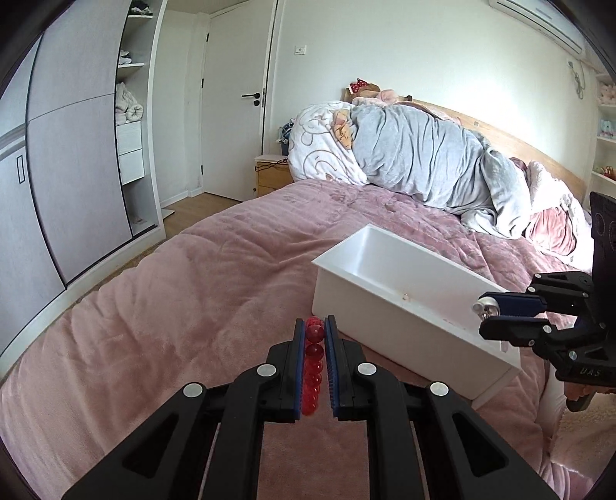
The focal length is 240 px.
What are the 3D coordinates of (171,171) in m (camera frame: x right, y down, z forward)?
(-1.368, -0.931, 1.907)

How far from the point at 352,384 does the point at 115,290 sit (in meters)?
0.390

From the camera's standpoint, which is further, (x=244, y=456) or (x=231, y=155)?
(x=231, y=155)

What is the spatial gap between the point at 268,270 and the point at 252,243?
0.072 meters

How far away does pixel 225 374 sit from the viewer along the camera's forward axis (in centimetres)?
24.3

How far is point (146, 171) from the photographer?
1.205 m

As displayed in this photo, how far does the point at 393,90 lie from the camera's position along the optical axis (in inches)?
42.78

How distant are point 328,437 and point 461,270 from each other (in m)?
0.311

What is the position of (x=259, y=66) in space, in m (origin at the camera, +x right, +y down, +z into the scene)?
(-0.409, -1.588, 1.349)

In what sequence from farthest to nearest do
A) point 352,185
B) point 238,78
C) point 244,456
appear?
point 238,78
point 352,185
point 244,456

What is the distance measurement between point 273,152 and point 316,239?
1545 mm

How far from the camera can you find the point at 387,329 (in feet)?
0.876

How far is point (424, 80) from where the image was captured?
1.020m

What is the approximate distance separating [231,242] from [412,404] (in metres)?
0.409

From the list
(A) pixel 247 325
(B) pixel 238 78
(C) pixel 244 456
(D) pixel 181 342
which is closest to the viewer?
(C) pixel 244 456

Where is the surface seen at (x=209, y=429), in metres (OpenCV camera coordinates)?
(-0.033, 0.054, 0.059)

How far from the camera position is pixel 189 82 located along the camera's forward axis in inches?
60.03

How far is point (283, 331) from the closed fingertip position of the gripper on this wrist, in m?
0.183

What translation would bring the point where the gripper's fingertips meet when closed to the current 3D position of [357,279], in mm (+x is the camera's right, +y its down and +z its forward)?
(53, -20, 135)

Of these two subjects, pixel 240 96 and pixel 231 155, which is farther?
pixel 231 155

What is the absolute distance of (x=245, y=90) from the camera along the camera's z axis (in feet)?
4.960

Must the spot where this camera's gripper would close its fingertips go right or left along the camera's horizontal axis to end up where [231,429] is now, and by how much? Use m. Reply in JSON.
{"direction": "left", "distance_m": 0.021}

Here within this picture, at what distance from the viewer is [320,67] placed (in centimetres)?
124.5

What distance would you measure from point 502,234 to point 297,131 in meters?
0.939

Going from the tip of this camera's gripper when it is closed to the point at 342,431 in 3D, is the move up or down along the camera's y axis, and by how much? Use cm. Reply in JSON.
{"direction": "down", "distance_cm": 14.2}

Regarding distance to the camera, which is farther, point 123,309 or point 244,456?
point 123,309

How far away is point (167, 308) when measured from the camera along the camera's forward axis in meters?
0.289
